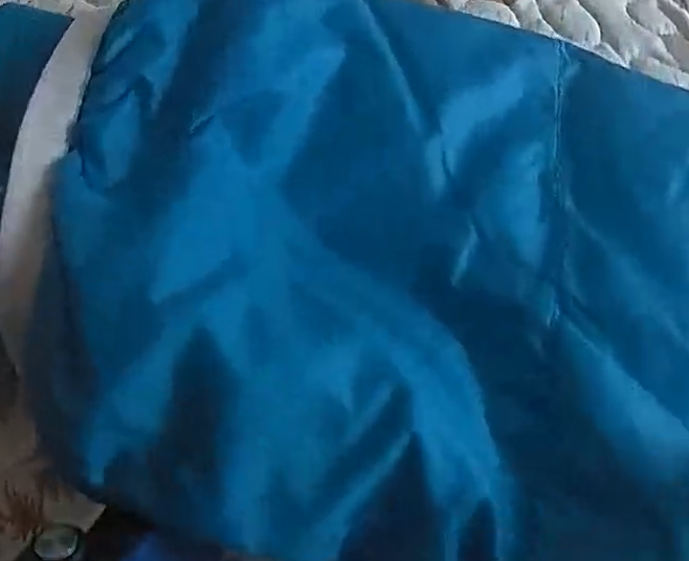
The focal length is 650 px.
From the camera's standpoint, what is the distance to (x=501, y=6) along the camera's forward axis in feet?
0.557

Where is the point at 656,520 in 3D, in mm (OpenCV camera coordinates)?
(51, 43, 96)

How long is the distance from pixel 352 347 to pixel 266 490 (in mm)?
26

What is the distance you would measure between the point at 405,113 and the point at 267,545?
0.263 ft

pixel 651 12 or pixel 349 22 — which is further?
pixel 651 12

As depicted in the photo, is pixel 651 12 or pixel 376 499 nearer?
pixel 376 499

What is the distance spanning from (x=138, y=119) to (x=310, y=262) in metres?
0.037

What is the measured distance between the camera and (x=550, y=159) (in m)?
0.125

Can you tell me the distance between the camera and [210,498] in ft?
0.283

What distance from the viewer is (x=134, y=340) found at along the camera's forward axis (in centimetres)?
8.7

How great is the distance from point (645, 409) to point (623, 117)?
0.224ft

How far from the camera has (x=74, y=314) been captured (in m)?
0.087

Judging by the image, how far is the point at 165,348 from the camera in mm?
89

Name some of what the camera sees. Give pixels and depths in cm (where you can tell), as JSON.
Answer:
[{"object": "white band", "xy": [37, 162]}, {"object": "blue jacket", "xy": [482, 277], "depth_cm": 11.3}]

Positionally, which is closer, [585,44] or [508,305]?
[508,305]

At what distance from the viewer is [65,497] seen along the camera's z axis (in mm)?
105

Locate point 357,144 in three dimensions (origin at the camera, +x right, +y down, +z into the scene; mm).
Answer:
(2, -24, 115)

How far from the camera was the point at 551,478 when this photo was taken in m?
0.100
